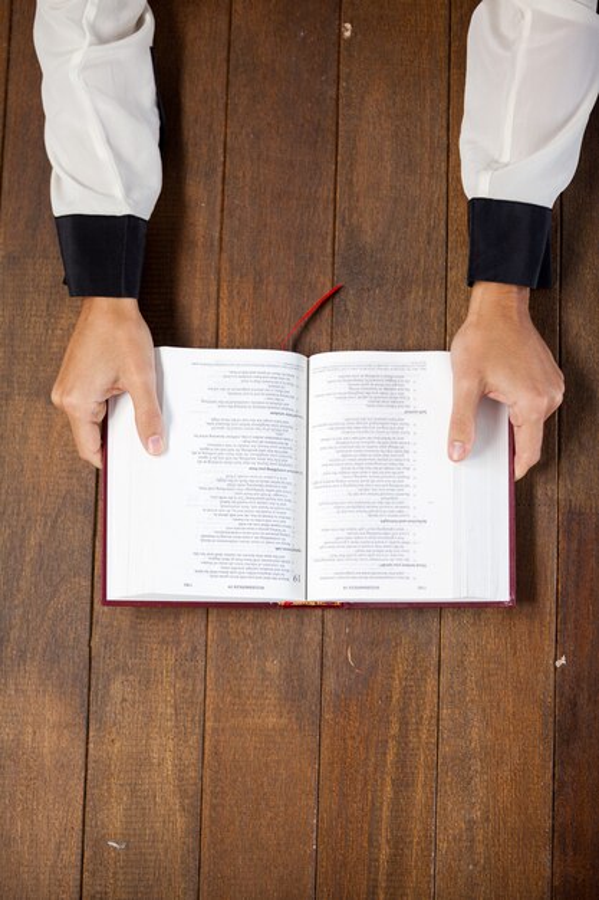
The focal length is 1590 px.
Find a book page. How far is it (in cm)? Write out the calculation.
Pixel: (211, 482)
Edges: (183, 597), (243, 352)
Size in pixels = √((243 − 183)² + (597 − 352)²) = 252 px
Physical size ≈ 18.2 cm
Distance from the camera = focal length × physical size / size in pixels = 1590 × 18.2 / 252 = 114.8 cm
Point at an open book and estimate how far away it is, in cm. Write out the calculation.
Pixel: (306, 485)
Edges: (105, 479), (513, 490)
Size in pixels = √((513 − 105)² + (490 − 479)²) = 408 px
Physical size ≈ 29.5 cm
Distance from the camera = focal length × physical size / size in pixels = 1590 × 29.5 / 408 = 115.0 cm
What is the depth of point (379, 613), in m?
1.191
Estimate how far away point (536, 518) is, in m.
1.204
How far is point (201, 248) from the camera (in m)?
1.219
